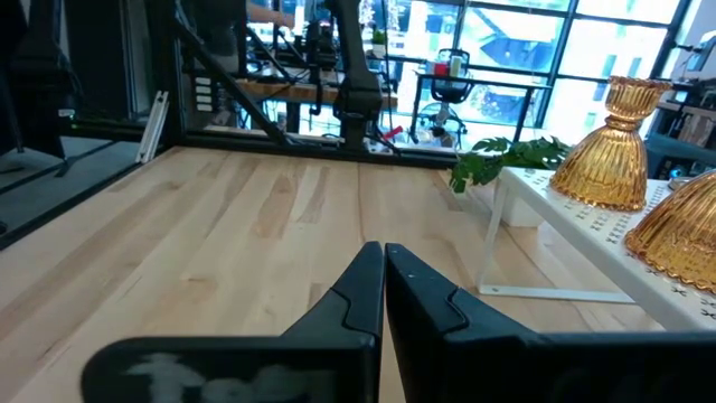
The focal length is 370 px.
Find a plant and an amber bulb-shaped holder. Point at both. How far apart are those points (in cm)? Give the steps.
Plant: at (538, 155), depth ~ 48.4 cm
Amber bulb-shaped holder: at (600, 175), depth ~ 26.5 cm
Difference in the image plane ~ 7.7 cm
Depth difference = 48.4 - 26.5 = 21.9 cm
Straight-line distance = sqrt(difference in the image plane**2 + depth difference**2) = sqrt(7.7**2 + 21.9**2) = 23.2 cm
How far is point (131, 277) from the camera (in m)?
0.36
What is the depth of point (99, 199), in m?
0.50
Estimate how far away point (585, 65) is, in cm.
347.2
